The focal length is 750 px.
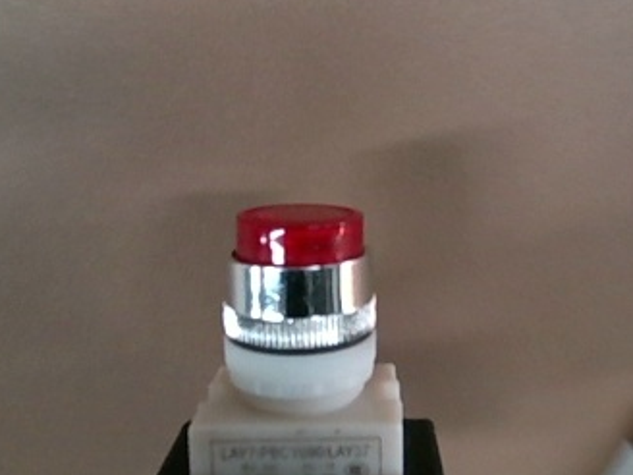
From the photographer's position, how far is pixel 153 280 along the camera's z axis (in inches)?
7.23

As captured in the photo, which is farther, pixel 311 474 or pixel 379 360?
pixel 379 360

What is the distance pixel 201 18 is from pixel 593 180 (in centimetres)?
9.6

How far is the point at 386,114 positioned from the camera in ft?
0.546

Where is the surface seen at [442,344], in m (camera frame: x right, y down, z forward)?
(0.032, 0.027, 0.189)

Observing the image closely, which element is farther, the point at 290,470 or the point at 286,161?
the point at 286,161

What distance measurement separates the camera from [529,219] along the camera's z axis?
17.5cm

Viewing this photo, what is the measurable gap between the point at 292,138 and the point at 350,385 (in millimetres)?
58

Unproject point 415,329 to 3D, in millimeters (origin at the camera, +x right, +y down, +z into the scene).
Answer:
(25, 23, 187)

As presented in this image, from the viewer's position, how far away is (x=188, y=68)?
0.164 metres

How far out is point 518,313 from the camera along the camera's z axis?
18.5cm

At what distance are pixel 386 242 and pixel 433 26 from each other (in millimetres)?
52

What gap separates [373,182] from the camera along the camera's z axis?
173mm

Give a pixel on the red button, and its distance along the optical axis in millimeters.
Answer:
(298,346), 138 millimeters

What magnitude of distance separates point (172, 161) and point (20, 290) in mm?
51

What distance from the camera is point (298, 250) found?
13.8 centimetres

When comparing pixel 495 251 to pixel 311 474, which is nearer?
pixel 311 474

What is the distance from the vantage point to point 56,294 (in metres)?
0.186
